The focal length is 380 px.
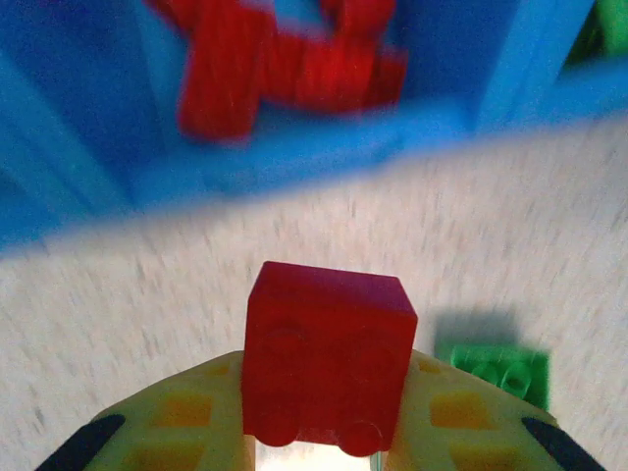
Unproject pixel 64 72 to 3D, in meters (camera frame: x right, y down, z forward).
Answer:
(-0.081, -0.053, 0.122)

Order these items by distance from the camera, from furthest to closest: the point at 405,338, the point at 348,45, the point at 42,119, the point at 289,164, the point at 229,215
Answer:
1. the point at 229,215
2. the point at 348,45
3. the point at 289,164
4. the point at 42,119
5. the point at 405,338

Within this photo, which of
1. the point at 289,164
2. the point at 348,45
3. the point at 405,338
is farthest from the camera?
the point at 348,45

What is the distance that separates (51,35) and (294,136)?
8.3cm

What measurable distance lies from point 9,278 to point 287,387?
7.35 inches

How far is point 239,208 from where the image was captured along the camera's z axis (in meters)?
0.194

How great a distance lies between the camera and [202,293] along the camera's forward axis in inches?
7.58

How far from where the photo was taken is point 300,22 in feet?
0.627

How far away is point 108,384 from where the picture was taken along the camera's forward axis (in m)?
0.190

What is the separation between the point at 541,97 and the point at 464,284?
0.098m

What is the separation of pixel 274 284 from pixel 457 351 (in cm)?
13.6

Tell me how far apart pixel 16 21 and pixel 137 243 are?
0.108 m

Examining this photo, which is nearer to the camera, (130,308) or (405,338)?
(405,338)

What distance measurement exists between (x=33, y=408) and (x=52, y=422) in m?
0.011

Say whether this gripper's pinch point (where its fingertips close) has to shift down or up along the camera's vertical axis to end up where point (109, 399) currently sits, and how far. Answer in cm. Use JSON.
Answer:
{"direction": "down", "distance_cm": 4.8}

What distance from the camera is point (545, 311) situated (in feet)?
0.658

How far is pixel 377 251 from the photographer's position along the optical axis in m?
0.197

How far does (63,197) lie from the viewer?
0.127 m

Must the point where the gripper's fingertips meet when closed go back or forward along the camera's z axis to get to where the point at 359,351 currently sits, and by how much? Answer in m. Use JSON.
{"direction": "back", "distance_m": 0.022}

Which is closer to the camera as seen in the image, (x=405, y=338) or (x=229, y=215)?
(x=405, y=338)

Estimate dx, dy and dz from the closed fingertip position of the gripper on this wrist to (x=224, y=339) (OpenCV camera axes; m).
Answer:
(-0.047, 0.018, 0.100)

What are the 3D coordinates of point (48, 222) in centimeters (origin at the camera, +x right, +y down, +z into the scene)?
(-9.6, -0.5, 13.7)

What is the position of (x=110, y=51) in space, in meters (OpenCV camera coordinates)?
(-0.085, -0.076, 0.157)

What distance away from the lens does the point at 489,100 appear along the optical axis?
131 millimetres

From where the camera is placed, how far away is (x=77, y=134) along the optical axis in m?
0.120

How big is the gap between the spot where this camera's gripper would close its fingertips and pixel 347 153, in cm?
8.1
